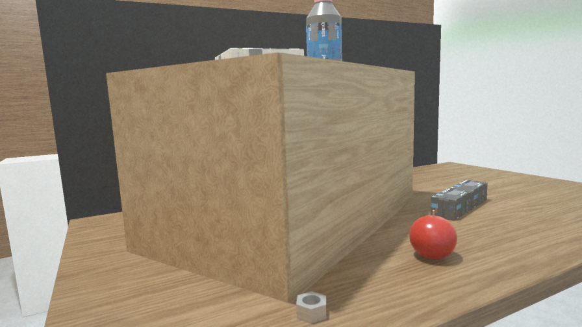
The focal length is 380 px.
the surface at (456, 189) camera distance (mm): 773
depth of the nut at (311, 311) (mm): 397
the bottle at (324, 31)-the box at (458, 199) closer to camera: bottle
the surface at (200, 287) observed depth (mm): 488
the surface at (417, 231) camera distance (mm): 534
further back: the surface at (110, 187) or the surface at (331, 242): surface at (110, 187)
